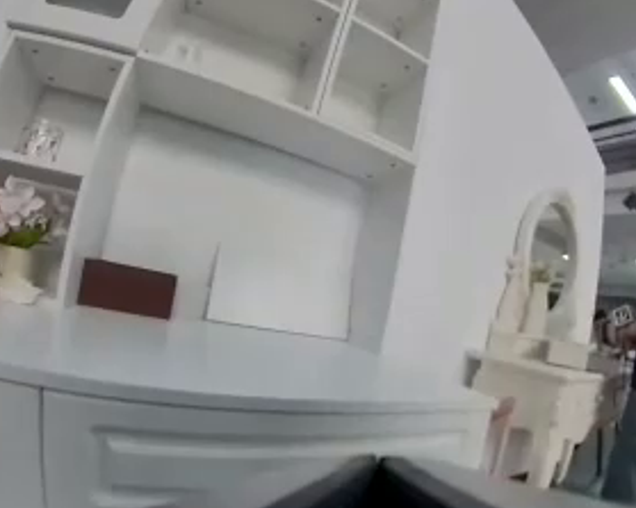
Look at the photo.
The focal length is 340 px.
* **the spot at pixel (612, 299) z-depth (centimetres):** 493.9
* **depth at the spot at pixel (443, 436) (centimetres):** 44.6
* **the spot at pixel (536, 299) depth (centimetres):** 133.1
* **measured depth of the spot at pixel (598, 267) (centimetres):** 179.2
* **estimated depth of the spot at pixel (126, 130) (centimetres):** 77.4
* **more distant of the spot at pixel (222, 463) / the spot at pixel (336, 96):** spot at pixel (336, 96)
* **the spot at pixel (126, 130)–the spot at pixel (336, 96) distance (centimetres):** 63.7
* **3D distance between the spot at pixel (598, 267) and the spot at pixel (612, 299) (centimetres):** 484.3
